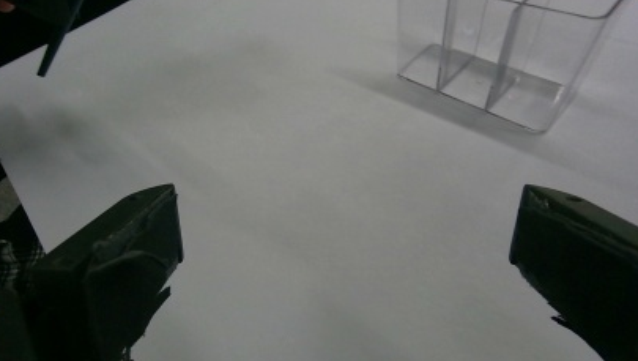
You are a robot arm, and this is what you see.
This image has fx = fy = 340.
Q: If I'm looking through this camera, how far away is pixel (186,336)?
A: 0.202 m
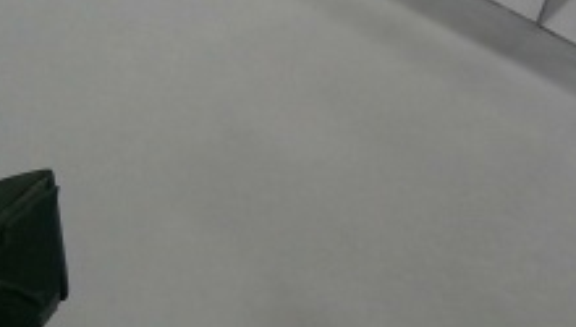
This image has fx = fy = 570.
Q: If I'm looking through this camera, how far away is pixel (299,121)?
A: 0.232 m
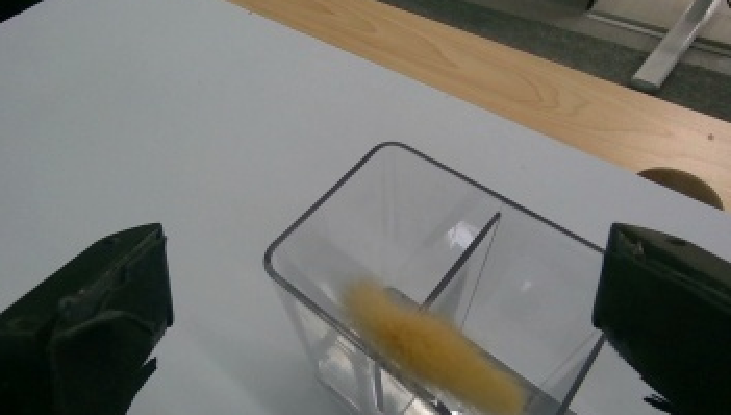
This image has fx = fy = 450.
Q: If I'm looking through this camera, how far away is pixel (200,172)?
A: 0.285 m
